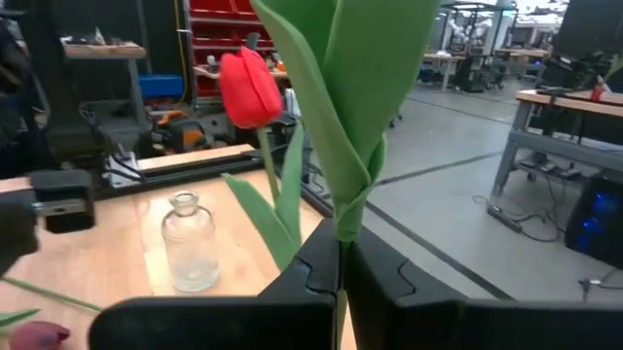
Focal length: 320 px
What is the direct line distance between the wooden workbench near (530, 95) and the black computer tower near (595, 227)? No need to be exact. Around 915 mm.
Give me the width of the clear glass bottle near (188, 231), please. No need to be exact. Around 58 mm.
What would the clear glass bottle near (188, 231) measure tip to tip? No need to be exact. Around 131 mm.
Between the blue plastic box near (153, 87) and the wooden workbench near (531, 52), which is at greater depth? The wooden workbench.
